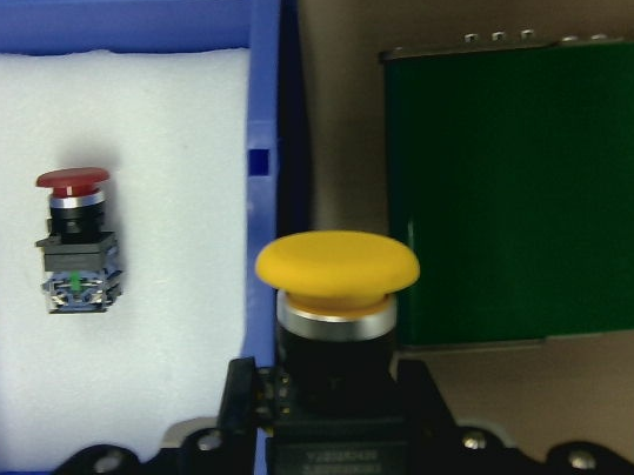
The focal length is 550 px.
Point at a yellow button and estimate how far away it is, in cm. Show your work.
Location: (338, 272)
Opposite edges: (258, 272), (419, 272)
Size in pixels = 419 − 258 = 161 px
Actual size ≈ 4.2 cm
Depth = focal length × actual size / size in pixels = 550 × 4.2 / 161 = 14.3 cm
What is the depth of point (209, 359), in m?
0.335
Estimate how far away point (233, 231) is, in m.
0.325
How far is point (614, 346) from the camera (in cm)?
36.7
